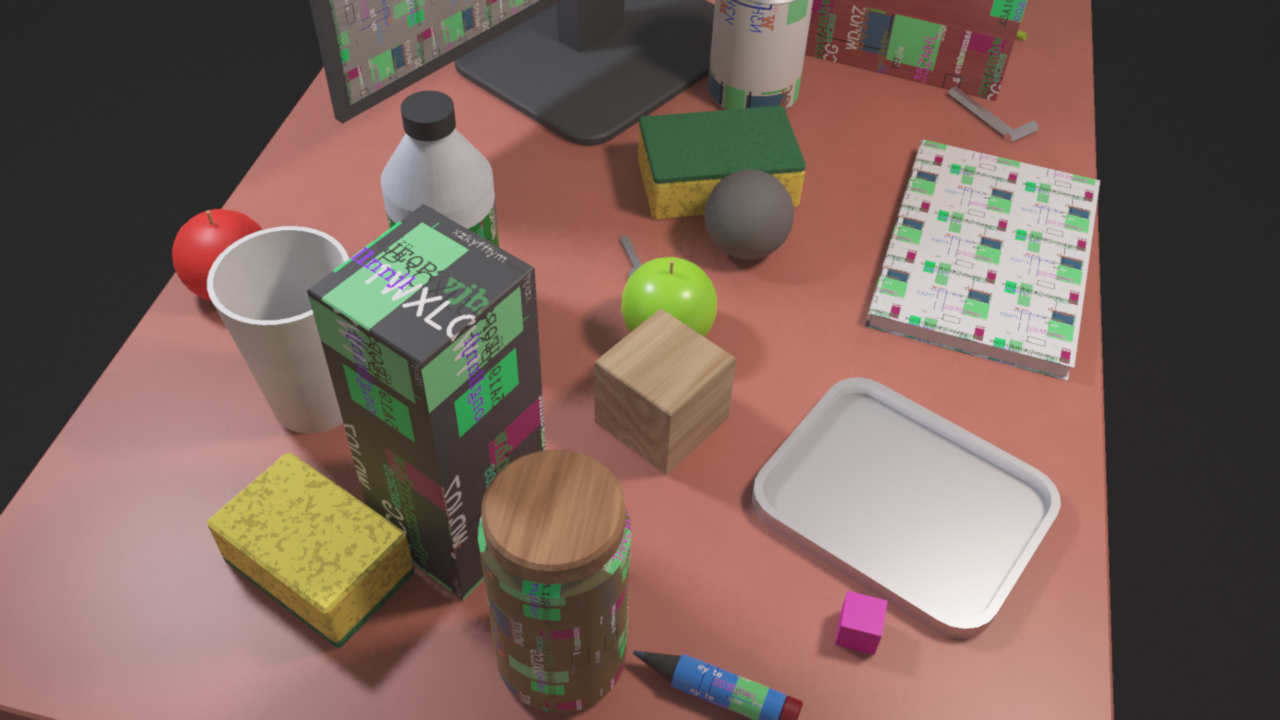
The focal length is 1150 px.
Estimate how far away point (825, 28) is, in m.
0.957
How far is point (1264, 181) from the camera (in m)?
2.280
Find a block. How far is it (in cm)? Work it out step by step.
Pixel: (663, 390)
Edges: (622, 442), (701, 335)
Span in pixels = √((701 - 622)² + (442 - 335)²) = 133 px
True span ≈ 8.1 cm
Depth = focal length · true span / span in pixels = 1150 · 8.1 / 133 = 70.0 cm
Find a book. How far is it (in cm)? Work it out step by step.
Pixel: (989, 259)
Edges: (894, 230), (1085, 281)
Span in pixels = √((1085 - 894)² + (281 - 230)²) = 198 px
True span ≈ 13.4 cm
Depth = focal length · true span / span in pixels = 1150 · 13.4 / 198 = 77.8 cm
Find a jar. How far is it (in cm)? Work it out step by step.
Pixel: (557, 578)
Edges: (484, 581), (628, 581)
Span in pixels = 628 - 484 = 144 px
True span ≈ 6.5 cm
Depth = focal length · true span / span in pixels = 1150 · 6.5 / 144 = 51.9 cm
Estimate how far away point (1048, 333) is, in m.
0.759
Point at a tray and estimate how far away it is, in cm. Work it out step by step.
Pixel: (907, 505)
Edges: (794, 430), (1021, 572)
Span in pixels = √((1021 - 794)² + (572 - 430)²) = 268 px
True span ≈ 15.3 cm
Depth = focal length · true span / span in pixels = 1150 · 15.3 / 268 = 65.7 cm
